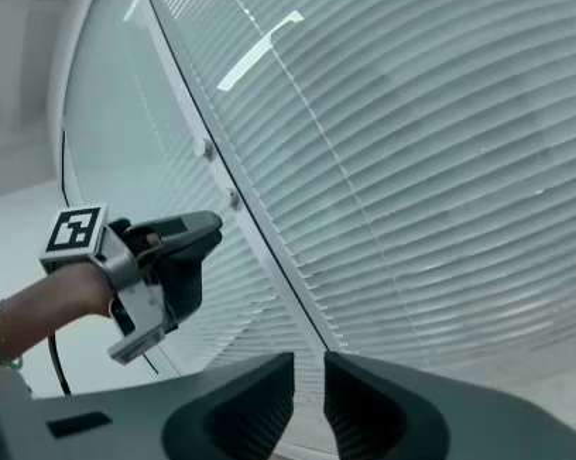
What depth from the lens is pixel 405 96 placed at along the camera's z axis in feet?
0.69

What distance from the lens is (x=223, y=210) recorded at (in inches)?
16.21

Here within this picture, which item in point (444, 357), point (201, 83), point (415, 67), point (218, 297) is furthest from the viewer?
point (218, 297)

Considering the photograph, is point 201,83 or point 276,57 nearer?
point 276,57

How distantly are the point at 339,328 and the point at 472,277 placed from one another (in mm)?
228

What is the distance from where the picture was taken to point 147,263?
205 mm

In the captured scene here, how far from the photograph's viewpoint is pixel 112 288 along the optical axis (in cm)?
16.5

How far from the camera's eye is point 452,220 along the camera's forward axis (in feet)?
0.71

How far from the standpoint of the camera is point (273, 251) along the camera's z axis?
0.38m

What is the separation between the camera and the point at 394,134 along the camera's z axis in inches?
9.05

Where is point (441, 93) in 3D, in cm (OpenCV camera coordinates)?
(16.8, -16.0, 18.8)

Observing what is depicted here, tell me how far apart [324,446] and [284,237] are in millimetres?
683

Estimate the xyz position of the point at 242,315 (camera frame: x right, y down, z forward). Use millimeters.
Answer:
(-113, 203, 483)

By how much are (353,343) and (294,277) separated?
6.34 inches

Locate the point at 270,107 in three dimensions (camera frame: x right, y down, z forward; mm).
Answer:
(-29, -186, 307)

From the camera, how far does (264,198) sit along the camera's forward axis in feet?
1.18

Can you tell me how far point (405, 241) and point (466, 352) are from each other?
204mm

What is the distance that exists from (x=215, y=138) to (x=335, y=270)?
309 millimetres

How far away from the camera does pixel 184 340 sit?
2.526 ft

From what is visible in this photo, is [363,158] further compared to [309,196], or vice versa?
[309,196]

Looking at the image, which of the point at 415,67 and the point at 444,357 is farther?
the point at 444,357

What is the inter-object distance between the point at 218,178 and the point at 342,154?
8.81 inches

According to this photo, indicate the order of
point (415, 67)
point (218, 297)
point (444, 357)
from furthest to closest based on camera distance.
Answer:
point (218, 297)
point (444, 357)
point (415, 67)
